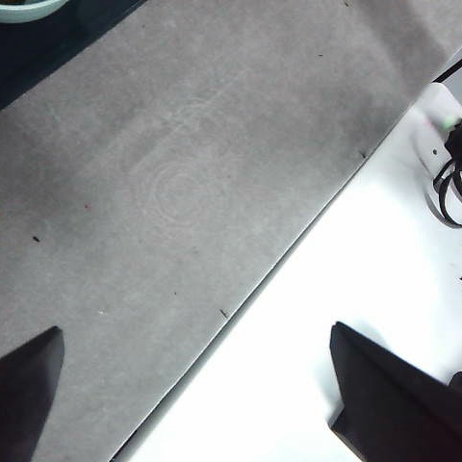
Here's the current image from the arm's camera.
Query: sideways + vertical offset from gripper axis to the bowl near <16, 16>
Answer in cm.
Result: left by 13.1 / up by 10.5
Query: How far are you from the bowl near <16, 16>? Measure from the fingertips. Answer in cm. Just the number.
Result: 29.6
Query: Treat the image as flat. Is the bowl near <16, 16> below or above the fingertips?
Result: above
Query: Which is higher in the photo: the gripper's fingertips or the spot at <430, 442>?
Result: the gripper's fingertips
